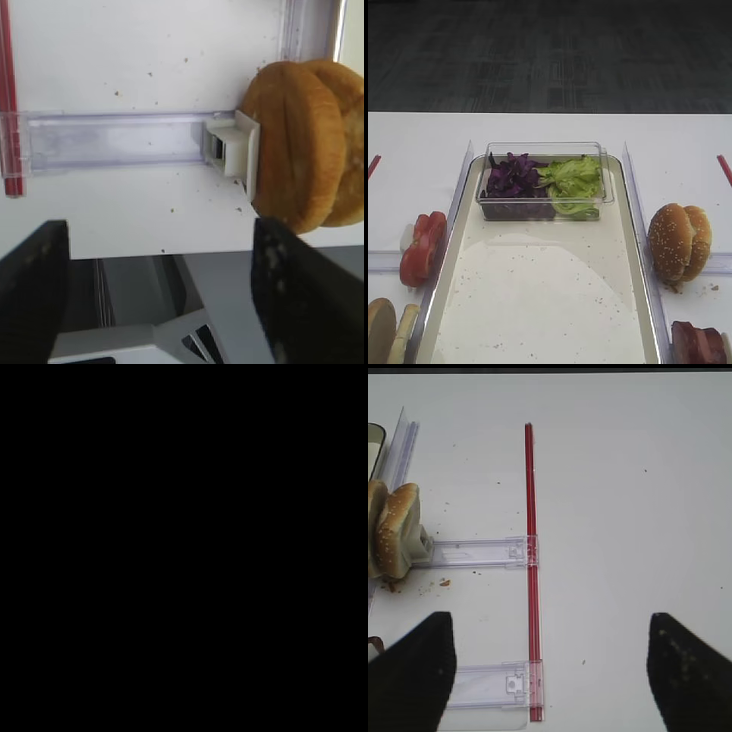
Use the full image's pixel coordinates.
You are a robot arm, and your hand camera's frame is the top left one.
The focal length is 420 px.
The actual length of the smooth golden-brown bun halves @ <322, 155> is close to 8.2 centimeters.
